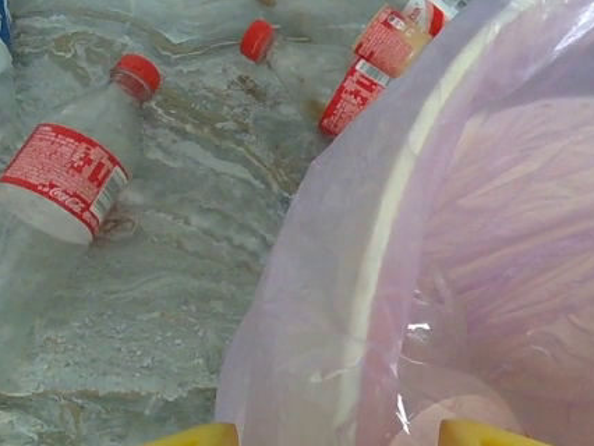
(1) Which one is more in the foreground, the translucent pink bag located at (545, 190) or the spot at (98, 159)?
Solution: The translucent pink bag located at (545, 190).
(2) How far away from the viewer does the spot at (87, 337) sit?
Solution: Roughly 34.2 cm.
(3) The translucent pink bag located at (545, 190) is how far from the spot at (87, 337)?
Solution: Roughly 27.6 cm.
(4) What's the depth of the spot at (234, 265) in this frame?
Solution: Roughly 38.5 cm.
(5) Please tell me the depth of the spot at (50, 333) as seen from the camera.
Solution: Roughly 33.9 cm.
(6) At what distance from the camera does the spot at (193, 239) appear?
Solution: Roughly 38.5 cm.
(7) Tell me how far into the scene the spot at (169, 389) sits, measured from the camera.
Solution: Roughly 34.1 cm.
